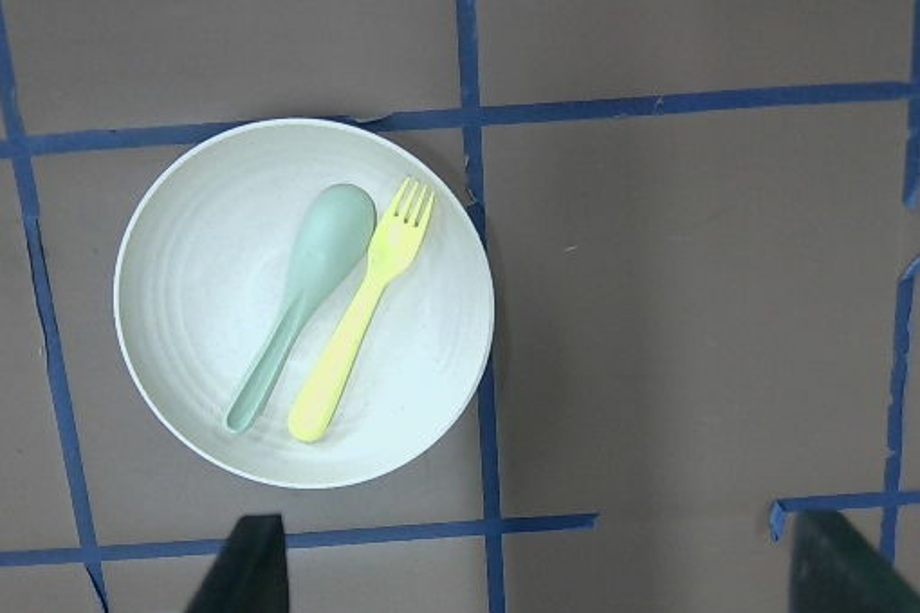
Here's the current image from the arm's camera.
If the robot kept only the left half of the image, would the part of the round off-white plate at (199, 282) still be visible?
Yes
Would a gripper entering from the right border of the photo reach the round off-white plate at (199, 282) sooner than one entering from the left border?
No
